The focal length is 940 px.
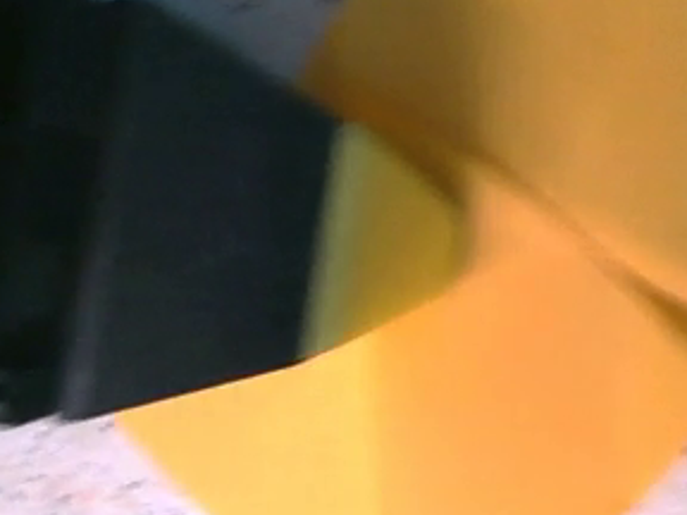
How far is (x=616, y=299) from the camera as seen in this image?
15.9 cm

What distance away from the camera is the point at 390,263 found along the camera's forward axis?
147 millimetres

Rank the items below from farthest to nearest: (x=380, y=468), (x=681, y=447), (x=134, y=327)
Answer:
(x=380, y=468), (x=681, y=447), (x=134, y=327)

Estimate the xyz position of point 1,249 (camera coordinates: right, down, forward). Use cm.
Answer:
(-4.8, -0.1, 13.1)

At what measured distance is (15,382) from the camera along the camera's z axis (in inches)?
5.09

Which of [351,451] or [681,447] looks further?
[351,451]

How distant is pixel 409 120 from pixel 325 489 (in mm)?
75

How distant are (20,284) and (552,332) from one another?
0.089m

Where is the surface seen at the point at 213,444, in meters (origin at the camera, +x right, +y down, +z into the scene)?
(-0.028, 0.040, 0.198)

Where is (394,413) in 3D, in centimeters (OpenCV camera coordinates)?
(1.0, 3.0, 17.9)

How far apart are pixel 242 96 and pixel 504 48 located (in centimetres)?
5.7

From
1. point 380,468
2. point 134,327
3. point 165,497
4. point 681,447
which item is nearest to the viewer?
point 134,327

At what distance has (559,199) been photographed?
0.533 feet

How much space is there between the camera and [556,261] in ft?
0.536

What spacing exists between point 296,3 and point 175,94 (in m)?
0.062

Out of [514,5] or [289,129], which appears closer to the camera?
[289,129]

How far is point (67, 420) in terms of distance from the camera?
0.418 feet

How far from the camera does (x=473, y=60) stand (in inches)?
6.57

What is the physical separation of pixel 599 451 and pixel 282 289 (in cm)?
6.8

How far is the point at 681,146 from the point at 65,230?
0.321ft

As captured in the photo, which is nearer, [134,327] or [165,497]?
[134,327]

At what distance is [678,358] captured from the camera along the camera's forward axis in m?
0.156

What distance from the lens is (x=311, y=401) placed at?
187 mm
